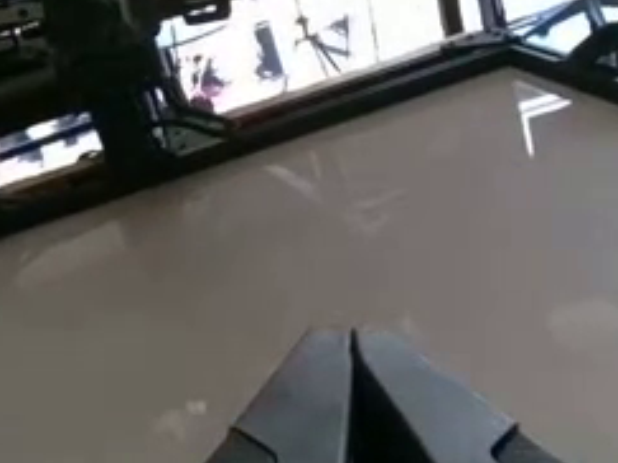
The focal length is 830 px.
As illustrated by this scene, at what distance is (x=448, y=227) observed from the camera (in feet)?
1.715

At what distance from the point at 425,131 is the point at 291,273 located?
23.2 centimetres

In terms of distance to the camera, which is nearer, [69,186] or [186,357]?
[186,357]

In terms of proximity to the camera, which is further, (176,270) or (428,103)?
(428,103)

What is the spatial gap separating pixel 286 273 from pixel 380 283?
70mm

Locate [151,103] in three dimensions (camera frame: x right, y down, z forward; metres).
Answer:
(-0.145, -0.118, 0.752)

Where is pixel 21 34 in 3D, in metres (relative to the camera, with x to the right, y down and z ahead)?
(-0.196, -0.134, 0.554)

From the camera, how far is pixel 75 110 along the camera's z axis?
717 mm

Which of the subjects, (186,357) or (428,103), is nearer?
(186,357)

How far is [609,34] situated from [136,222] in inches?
16.63

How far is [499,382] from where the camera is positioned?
14.62 inches

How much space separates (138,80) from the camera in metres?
0.711

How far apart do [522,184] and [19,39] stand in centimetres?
35.6

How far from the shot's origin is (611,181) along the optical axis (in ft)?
1.709

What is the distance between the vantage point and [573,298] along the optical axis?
0.415 meters

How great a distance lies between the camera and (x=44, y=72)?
1.111m

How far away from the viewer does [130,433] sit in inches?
15.96

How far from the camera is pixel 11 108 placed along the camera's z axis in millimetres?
1092

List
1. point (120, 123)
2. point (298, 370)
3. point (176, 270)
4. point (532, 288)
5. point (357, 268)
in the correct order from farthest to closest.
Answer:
point (120, 123) > point (176, 270) > point (357, 268) > point (532, 288) > point (298, 370)

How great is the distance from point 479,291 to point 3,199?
19.21 inches

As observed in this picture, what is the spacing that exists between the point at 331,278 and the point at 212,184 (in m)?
0.247

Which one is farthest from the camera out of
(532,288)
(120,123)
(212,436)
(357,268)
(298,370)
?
(120,123)

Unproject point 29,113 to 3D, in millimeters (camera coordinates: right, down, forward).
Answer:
(-377, -160, 1099)
